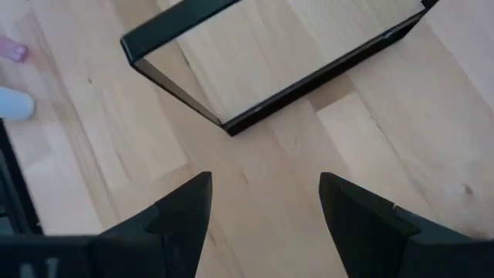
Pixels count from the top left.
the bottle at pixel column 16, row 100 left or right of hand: Left.
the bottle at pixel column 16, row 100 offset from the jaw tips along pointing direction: 6.8 inches.
